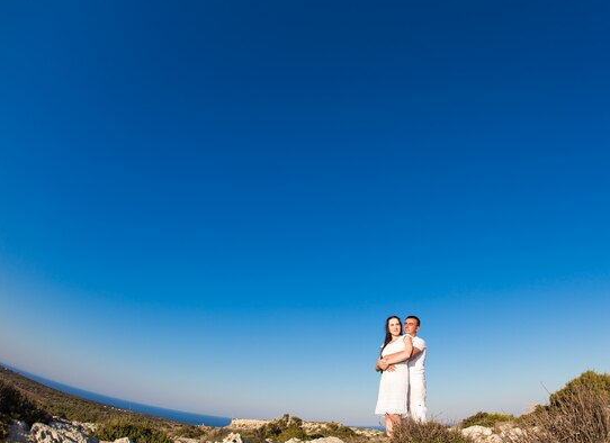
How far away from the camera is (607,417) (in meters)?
4.19

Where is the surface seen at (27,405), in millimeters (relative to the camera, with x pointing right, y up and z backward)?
(-4908, -3279, -7061)

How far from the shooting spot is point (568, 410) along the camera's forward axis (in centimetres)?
476

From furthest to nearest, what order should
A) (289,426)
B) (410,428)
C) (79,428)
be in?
1. (289,426)
2. (79,428)
3. (410,428)

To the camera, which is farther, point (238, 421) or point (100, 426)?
point (238, 421)

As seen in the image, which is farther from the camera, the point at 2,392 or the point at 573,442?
the point at 2,392

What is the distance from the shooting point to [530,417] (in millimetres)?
4969

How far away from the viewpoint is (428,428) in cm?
610

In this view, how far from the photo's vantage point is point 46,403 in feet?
78.5

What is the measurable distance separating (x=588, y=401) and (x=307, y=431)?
22234mm

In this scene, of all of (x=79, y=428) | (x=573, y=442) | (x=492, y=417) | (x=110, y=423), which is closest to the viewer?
(x=573, y=442)

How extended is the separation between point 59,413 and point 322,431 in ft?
43.8

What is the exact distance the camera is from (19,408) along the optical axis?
6816 millimetres

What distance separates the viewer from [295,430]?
20.2 metres

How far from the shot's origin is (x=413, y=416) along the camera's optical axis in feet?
20.9

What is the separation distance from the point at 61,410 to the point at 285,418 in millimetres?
15728

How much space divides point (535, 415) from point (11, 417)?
311 inches

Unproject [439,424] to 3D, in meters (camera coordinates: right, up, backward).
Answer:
(2.17, -3.29, -6.25)

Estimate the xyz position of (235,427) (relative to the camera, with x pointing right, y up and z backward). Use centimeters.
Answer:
(-524, -1580, -2992)

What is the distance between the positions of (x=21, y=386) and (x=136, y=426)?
91.0 feet

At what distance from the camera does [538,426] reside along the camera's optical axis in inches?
181

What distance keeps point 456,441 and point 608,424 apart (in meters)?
2.54

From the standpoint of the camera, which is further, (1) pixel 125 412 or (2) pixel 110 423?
(1) pixel 125 412
